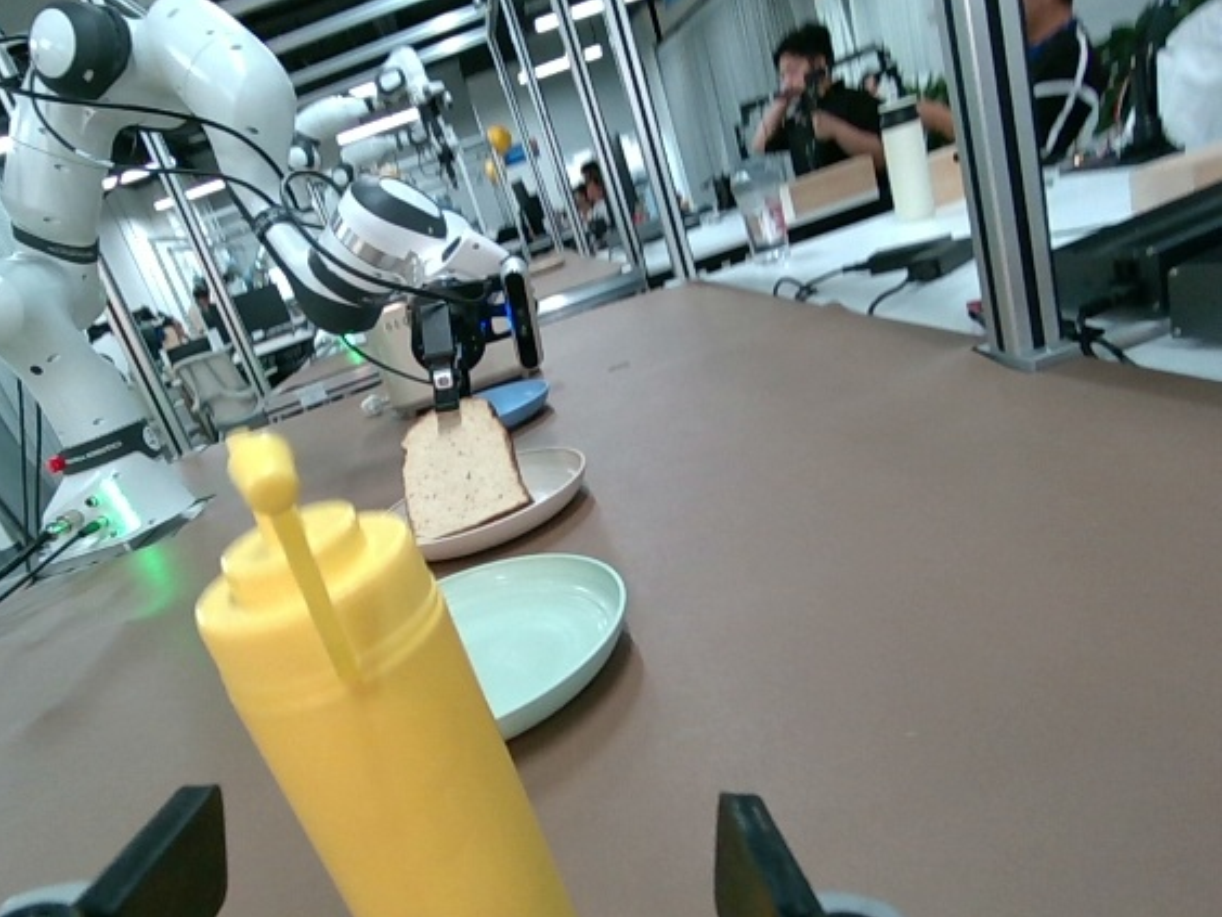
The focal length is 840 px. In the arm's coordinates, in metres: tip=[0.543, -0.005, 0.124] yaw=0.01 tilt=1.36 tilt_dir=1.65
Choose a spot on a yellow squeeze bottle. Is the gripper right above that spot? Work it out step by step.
Yellow squeeze bottle: pixel (393, 777)
Where the gripper would land: below the image
Error right in the image ~ -0.034 m
Error up in the image ~ 0.049 m
Image right, in the arm's axes = (cos(yaw), sin(yaw)) = (cos(0.01), sin(0.01)) = (1.000, 0.010)
Image up, in the arm's axes = (-sin(yaw), cos(yaw)) = (-0.010, 1.000)
Move = error right * image right + error up * image up = -0.034 * (1.000, 0.010) + 0.049 * (-0.010, 1.000) = (-0.034, 0.049) m
Goal = tip + move = (0.543, -0.005) + (-0.034, 0.049) = (0.509, 0.044) m
Distance to move = sqrt((-0.034)**2 + 0.049**2) = 0.060 m
Lined up (within 0.02 m)? 0.060 >= 0.02, so no
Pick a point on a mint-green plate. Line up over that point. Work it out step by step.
Mint-green plate: pixel (538, 623)
Where the gripper would land: below the image
Error right in the image ~ -0.024 m
Error up in the image ~ 0.316 m
Image right, in the arm's axes = (cos(yaw), sin(yaw)) = (cos(0.01), sin(0.01)) = (1.000, 0.010)
Image up, in the arm's axes = (-sin(yaw), cos(yaw)) = (-0.010, 1.000)
Move = error right * image right + error up * image up = -0.024 * (1.000, 0.010) + 0.316 * (-0.010, 1.000) = (-0.027, 0.316) m
Goal = tip + move = (0.543, -0.005) + (-0.027, 0.316) = (0.516, 0.311) m
Distance to move = sqrt((-0.027)**2 + 0.316**2) = 0.317 m
Lined up to begin with (within 0.02 m)? 0.317 >= 0.02, so no
